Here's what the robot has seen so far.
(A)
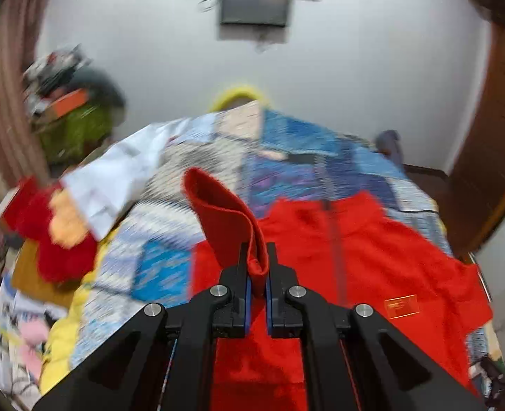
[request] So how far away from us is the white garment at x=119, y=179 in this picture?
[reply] In camera coordinates, the white garment at x=119, y=179 has a depth of 46.8 centimeters.
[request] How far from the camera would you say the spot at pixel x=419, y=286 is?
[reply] The distance from the camera to the spot at pixel x=419, y=286 comes out to 27.8 centimeters.
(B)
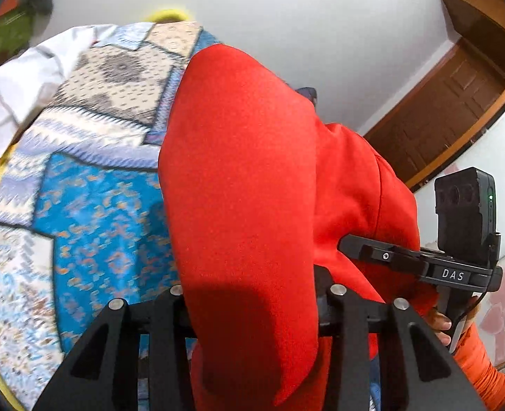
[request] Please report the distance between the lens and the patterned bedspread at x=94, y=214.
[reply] The patterned bedspread at x=94, y=214 lies at roughly 22.6 centimeters from the camera.
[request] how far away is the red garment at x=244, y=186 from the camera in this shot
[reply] The range from the camera to the red garment at x=244, y=186 is 7.0 centimeters.
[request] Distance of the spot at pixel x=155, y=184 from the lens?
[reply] The spot at pixel x=155, y=184 sits 27.9 centimeters from the camera.
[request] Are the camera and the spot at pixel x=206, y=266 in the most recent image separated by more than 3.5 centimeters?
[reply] Yes
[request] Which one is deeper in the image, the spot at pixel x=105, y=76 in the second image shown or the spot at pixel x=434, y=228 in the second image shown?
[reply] Of the spot at pixel x=434, y=228 in the second image shown and the spot at pixel x=105, y=76 in the second image shown, the one sitting further away is the spot at pixel x=434, y=228 in the second image shown.
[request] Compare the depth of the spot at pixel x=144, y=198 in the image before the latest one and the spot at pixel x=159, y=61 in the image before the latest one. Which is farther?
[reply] Given the spot at pixel x=144, y=198 in the image before the latest one and the spot at pixel x=159, y=61 in the image before the latest one, the farther one from the lens is the spot at pixel x=159, y=61 in the image before the latest one.
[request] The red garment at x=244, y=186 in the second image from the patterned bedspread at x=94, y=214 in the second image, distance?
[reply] The 3D distance between the red garment at x=244, y=186 in the second image and the patterned bedspread at x=94, y=214 in the second image comes to 25.8 centimeters.
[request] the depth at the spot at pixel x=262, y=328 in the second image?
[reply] Relative to the camera, the spot at pixel x=262, y=328 in the second image sits at a depth of 6.4 centimeters.
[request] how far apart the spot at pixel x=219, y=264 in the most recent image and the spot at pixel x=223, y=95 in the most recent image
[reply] The spot at pixel x=219, y=264 in the most recent image and the spot at pixel x=223, y=95 in the most recent image are 6.1 centimeters apart.
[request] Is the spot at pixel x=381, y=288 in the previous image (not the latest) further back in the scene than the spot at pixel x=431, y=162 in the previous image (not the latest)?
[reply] No
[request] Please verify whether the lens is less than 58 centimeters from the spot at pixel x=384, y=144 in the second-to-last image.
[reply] No
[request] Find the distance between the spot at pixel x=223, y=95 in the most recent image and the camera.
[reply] The estimated depth of the spot at pixel x=223, y=95 in the most recent image from the camera is 7.4 centimeters.
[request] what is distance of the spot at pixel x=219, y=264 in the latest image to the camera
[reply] The spot at pixel x=219, y=264 in the latest image lies at roughly 6.6 centimeters from the camera.
